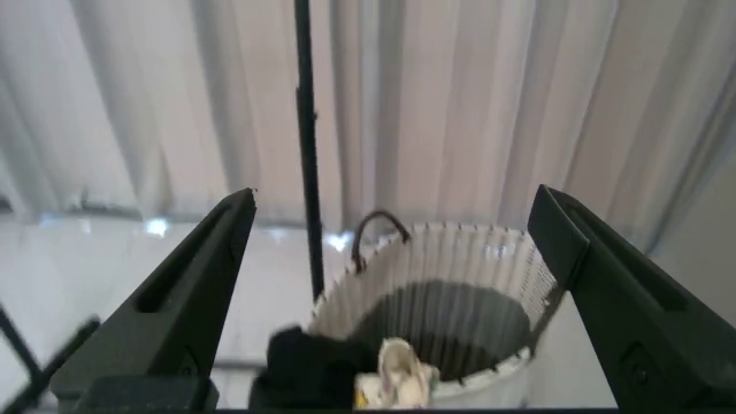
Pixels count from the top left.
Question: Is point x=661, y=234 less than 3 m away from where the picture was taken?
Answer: Yes.

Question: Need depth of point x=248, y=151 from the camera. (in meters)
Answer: 1.45 m.

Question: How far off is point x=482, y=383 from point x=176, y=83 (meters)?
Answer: 1.39 m.

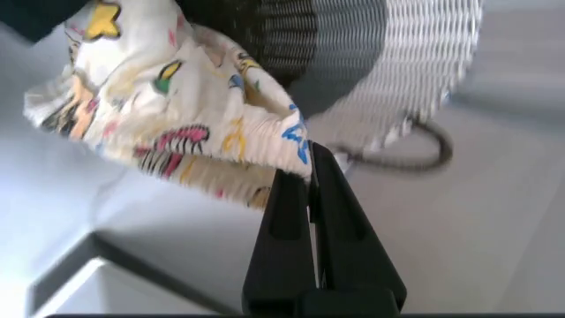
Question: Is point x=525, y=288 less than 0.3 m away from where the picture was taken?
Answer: No.

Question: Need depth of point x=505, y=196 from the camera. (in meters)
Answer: 0.78 m.

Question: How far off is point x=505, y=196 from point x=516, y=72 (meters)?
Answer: 0.58 m.

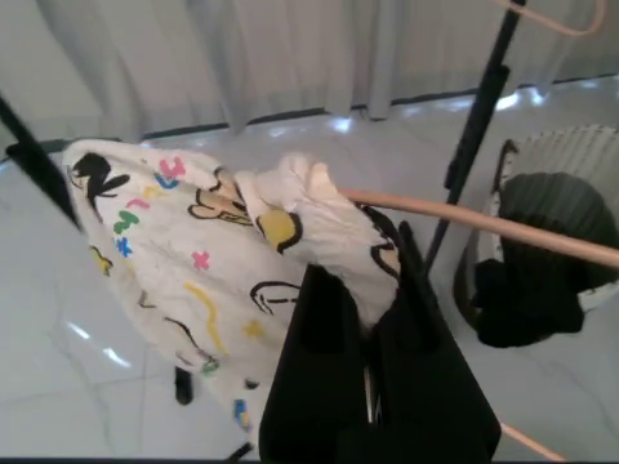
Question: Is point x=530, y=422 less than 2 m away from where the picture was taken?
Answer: Yes.

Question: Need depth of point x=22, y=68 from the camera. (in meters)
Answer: 1.32 m.

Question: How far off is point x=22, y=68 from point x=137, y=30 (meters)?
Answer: 0.39 m.

